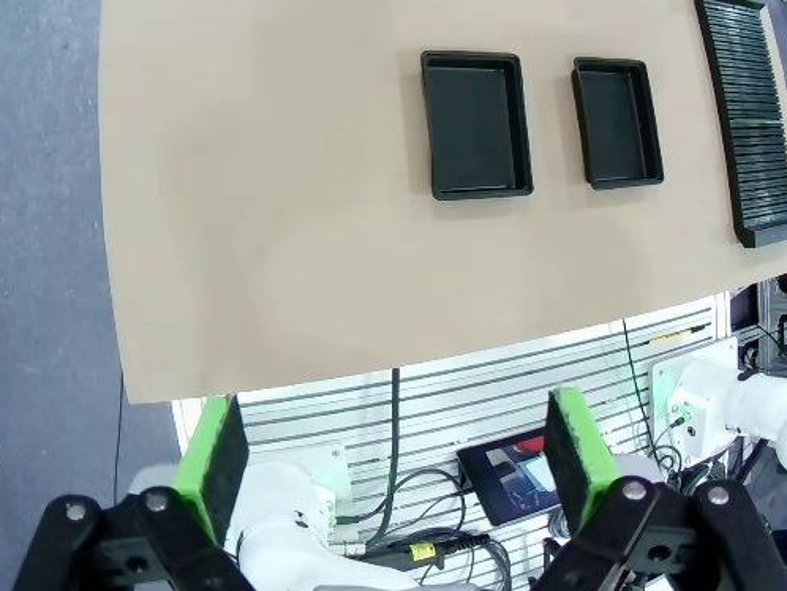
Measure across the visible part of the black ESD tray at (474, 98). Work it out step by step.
True span ≈ 18.7 cm
Edges: (470, 53), (483, 196)
Apparent span = √((483 − 470)² + (196 − 53)²) = 144 px
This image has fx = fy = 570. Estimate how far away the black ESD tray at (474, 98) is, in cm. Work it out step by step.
Distance = focal length × true span / apparent span = 570 × 18.7 / 144 = 74.0 cm
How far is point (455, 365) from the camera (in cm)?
85.6
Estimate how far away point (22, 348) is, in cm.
130.2
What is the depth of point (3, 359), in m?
1.283
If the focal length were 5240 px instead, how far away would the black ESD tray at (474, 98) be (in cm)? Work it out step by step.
Distance = focal length × true span / apparent span = 5240 × 18.7 / 144 = 680.5 cm
